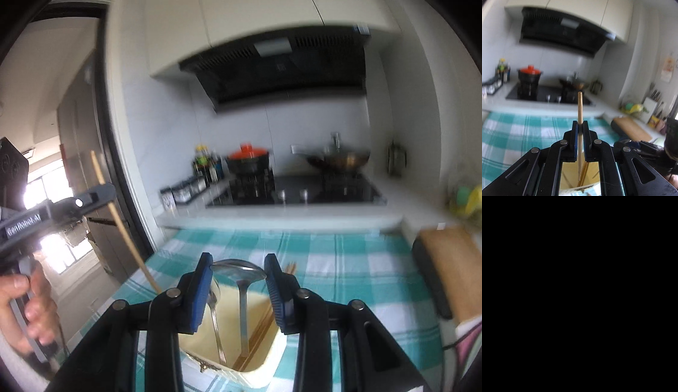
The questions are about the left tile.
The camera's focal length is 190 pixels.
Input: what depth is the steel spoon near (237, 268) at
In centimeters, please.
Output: ~11.2cm
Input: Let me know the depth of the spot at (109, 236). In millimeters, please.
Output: ~1086mm
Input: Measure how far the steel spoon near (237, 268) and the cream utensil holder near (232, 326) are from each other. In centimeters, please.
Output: ~22.6cm
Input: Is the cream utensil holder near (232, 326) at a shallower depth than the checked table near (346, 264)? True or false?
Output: true
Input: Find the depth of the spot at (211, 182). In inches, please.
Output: ~46.3in
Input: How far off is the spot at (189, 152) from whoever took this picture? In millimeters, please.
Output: ~1105mm
